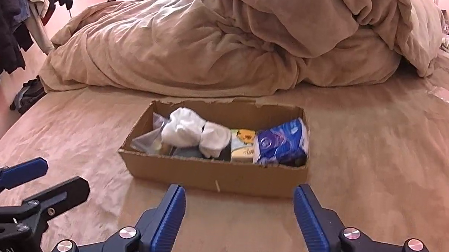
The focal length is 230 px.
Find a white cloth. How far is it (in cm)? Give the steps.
Pixel: (216, 137)
Edge pixels: (200, 137), (227, 145)
Apparent size = sqrt((227 - 200)**2 + (145 - 137)**2) = 28 px
True size ~ 3.8 cm
Distance = focal length * true size / apparent size = 230 * 3.8 / 28 = 31.2 cm
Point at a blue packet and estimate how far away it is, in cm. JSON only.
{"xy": [285, 143], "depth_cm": 27.4}
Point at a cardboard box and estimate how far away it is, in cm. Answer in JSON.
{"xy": [262, 180], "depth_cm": 26.6}
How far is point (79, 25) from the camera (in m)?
0.690
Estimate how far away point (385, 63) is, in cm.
48.0
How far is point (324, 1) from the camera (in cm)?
31.8
